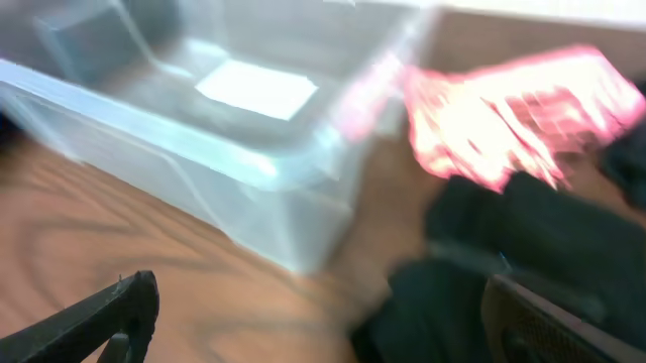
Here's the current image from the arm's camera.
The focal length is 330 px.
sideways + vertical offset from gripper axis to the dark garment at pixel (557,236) Right by 139 mm; down by 38 mm
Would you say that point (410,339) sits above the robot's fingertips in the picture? No
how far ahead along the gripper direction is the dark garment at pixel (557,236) Roughly 89 mm
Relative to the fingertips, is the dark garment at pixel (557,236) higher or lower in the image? Higher
